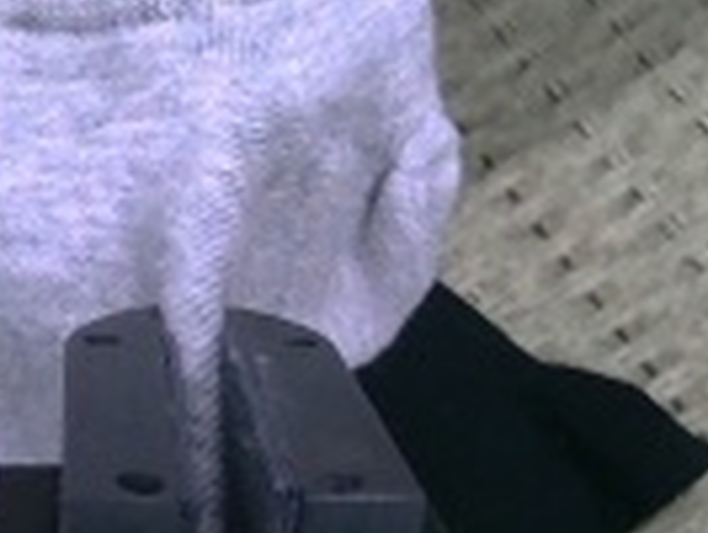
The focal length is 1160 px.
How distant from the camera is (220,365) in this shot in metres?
0.113

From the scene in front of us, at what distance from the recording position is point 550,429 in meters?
0.265

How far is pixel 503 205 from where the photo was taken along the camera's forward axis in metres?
0.299

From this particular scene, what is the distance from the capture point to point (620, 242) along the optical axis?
0.981ft

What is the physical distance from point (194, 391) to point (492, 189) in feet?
0.644

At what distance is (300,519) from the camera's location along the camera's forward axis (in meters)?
0.082

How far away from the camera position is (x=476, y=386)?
265mm

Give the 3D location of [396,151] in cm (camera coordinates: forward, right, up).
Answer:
(16.0, 0.5, 1.5)

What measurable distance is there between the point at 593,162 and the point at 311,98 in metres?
0.178

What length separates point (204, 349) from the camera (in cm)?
11.4

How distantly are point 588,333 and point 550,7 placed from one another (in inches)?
3.37

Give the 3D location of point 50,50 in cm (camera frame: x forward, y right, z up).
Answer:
(13.6, -3.6, 2.5)

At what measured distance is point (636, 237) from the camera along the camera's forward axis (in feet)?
0.984
